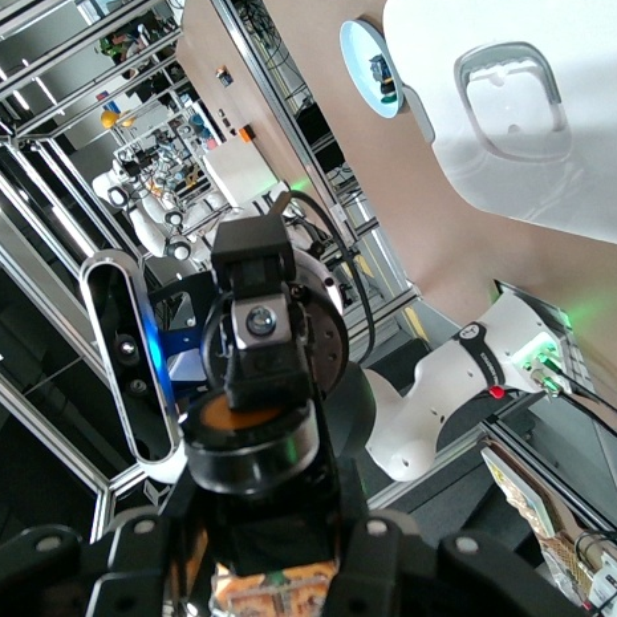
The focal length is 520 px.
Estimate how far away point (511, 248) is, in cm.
88.3
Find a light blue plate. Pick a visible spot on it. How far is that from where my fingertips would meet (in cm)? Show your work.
Where the fingertips would meet: at (275, 487), depth ≈ 16.4 cm
Light blue plate: at (361, 40), depth ≈ 89.0 cm
Ahead = object depth - fingertip depth = 89.0 - 16.4 = 72.6 cm
Right of the fingertips ≈ 10.1 cm
Down from the fingertips ≈ -51.3 cm
Distance = √(ahead² + right² + down²) = √(72.6² + 10.1² + (-51.3)²) = 89.5 cm
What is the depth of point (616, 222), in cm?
36.2
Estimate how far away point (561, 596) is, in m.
0.09
